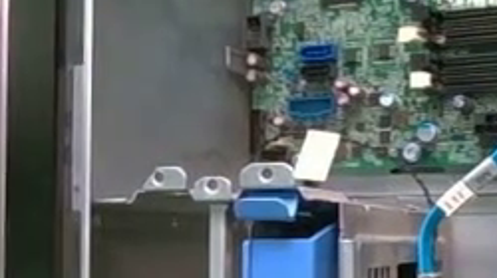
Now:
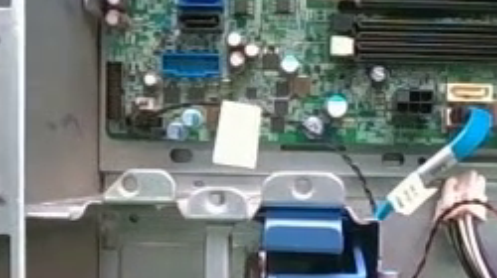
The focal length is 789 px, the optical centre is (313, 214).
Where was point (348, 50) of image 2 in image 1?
[426, 83]
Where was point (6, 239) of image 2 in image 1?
[78, 214]
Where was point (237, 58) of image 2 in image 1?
[343, 98]
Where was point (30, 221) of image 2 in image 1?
[97, 204]
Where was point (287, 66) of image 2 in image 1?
[384, 101]
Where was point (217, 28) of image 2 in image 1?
[330, 75]
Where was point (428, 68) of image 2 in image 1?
out of view
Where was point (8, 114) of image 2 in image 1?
[81, 132]
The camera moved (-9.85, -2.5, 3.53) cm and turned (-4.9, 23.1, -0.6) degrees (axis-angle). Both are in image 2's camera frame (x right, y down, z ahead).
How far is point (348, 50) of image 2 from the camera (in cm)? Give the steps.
Match in image 1: (426, 83)
Lens distortion: small
Corrected for the turn = (426, 83) rotated by (4.9, -23.1, 0.6) degrees = (103, 7)
Parallax in x = 103 - 348 = -245 px
Pixels from centre = 103 - 313 = -210 px
Depth = (focal length * move right - pixels from centre * move ahead) / parallax = (789 * (-9.85) - (-210) * 3.53) / (-245) = (-7771.65 - (-741.3)) / (-245) = -7030.35 / (-245) = 28.7 cm
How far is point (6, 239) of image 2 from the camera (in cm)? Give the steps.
Match in image 1: (78, 214)
Lens distortion: small
Corrected for the turn = (78, 214) rotated by (4.9, -23.1, 0.6) degrees = (-344, 132)
Parallax in x = -344 - 6 = -350 px
Pixels from centre = -344 - 313 = -657 px
Depth = (focal length * move right - pixels from centre * move ahead) / parallax = (789 * (-9.85) - (-657) * 3.53) / (-350) = (-7771.65 - (-2319.21)) / (-350) = -5452.44 / (-350) = 15.6 cm
